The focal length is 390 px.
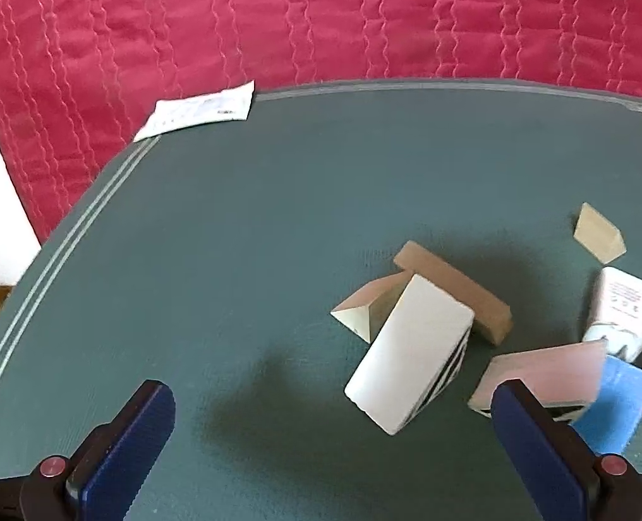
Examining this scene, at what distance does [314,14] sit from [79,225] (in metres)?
0.389

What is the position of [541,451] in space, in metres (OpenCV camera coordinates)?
(0.051, 0.044, 0.072)

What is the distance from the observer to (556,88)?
43.4 centimetres

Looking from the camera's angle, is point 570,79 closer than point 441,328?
No

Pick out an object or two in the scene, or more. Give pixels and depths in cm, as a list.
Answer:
- white block (405, 357): 14.4 cm
- paper slip (199, 110): 44.4 cm
- blue block (614, 404): 11.5 cm
- white adapter (620, 309): 14.2 cm
- small wooden wedge (598, 233): 19.0 cm
- green table mat (237, 237): 25.2 cm

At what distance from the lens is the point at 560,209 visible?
235 millimetres

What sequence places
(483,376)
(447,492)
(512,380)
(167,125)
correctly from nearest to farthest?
1. (512,380)
2. (447,492)
3. (483,376)
4. (167,125)

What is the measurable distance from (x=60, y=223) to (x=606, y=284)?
0.414 metres

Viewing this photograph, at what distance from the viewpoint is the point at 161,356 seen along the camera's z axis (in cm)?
18.6

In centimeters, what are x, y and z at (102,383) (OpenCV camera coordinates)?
(-11.6, 6.4, 17.6)

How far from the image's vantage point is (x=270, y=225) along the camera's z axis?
257mm

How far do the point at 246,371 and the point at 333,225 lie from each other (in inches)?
4.41

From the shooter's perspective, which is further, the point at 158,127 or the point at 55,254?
the point at 158,127

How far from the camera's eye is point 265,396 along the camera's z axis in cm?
16.4

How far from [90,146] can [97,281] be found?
1.503ft

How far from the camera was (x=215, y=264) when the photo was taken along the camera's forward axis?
0.235m

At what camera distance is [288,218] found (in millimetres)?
260

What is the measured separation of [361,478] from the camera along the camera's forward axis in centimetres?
13.1
